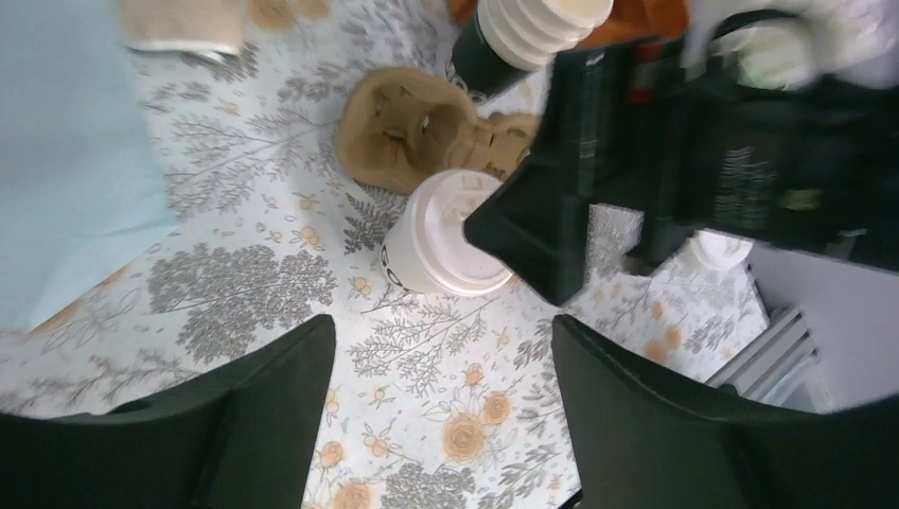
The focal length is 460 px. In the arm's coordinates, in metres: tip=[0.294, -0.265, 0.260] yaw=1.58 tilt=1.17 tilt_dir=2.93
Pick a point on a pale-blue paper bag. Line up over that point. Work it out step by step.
Pale-blue paper bag: at (64, 259)
Where the gripper would land: (312, 349)
Error right in the picture ≈ -0.165 m
Error up in the picture ≈ 0.055 m
Picture right, in the arm's axes = (cos(yaw), sin(yaw)) = (cos(1.58), sin(1.58)) = (-0.009, 1.000)
Picture up, in the arm's axes = (-sin(yaw), cos(yaw)) = (-1.000, -0.009)
Move = error right × picture right + error up × picture up = -0.165 × (-0.009, 1.000) + 0.055 × (-1.000, -0.009) = (-0.054, -0.165) m
New position = tip + move = (0.294, -0.265) + (-0.054, -0.165) = (0.240, -0.430) m
Length of the move = √((-0.054)² + (-0.165)²) = 0.174 m
Lined up before the move (within 0.02 m)? 0.174 ≥ 0.02, so no
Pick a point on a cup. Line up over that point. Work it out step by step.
Cup: at (432, 264)
Where the gripper would land: (312, 349)
Error right in the picture ≈ 0.051 m
Error up in the picture ≈ 0.050 m
Picture right, in the arm's axes = (cos(yaw), sin(yaw)) = (cos(1.58), sin(1.58)) = (-0.009, 1.000)
Picture up, in the arm's axes = (-sin(yaw), cos(yaw)) = (-1.000, -0.009)
Move = error right × picture right + error up × picture up = 0.051 × (-0.009, 1.000) + 0.050 × (-1.000, -0.009) = (-0.050, 0.051) m
New position = tip + move = (0.294, -0.265) + (-0.050, 0.051) = (0.244, -0.214) m
Length of the move = √((-0.050)² + 0.051²) = 0.071 m
Lined up before the move (within 0.02 m)? 0.071 ≥ 0.02, so no
